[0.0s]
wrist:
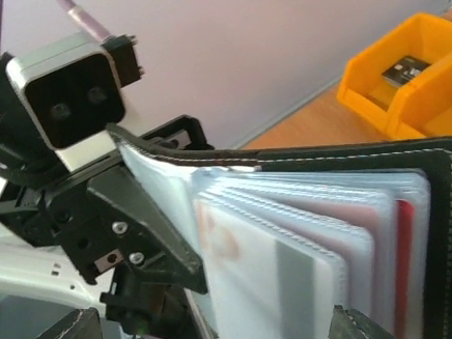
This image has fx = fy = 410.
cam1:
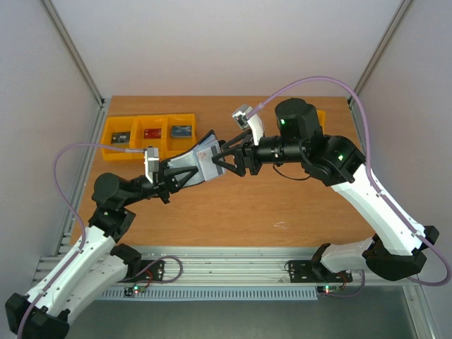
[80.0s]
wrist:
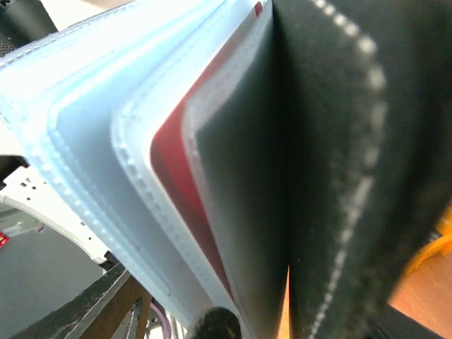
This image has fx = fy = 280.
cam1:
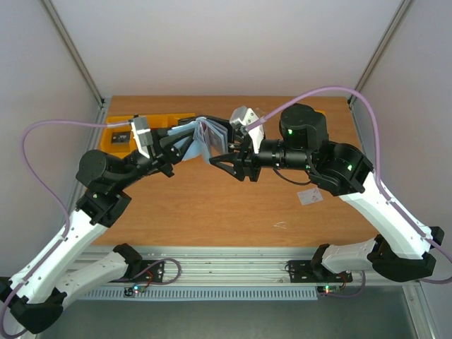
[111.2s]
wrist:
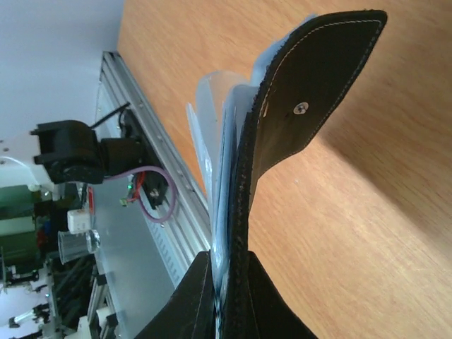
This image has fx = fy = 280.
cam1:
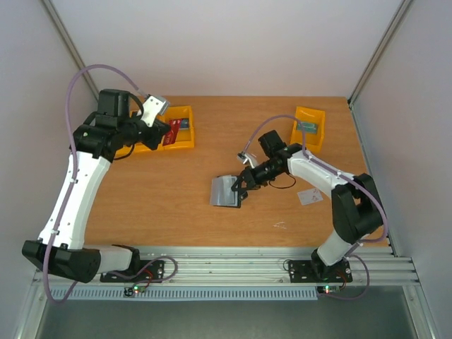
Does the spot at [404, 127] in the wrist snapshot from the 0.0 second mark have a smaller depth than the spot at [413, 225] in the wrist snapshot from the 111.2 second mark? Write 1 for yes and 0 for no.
0
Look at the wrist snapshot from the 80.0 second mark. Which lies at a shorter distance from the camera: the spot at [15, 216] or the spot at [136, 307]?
The spot at [136, 307]
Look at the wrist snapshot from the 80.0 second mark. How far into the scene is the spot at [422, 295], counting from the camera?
Approximately 0.484m
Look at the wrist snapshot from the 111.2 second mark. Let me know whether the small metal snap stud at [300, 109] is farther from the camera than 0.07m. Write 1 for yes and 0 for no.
1
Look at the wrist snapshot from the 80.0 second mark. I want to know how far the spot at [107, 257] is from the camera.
Approximately 0.456m
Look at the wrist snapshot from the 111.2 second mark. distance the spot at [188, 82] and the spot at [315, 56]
Approximately 0.271m
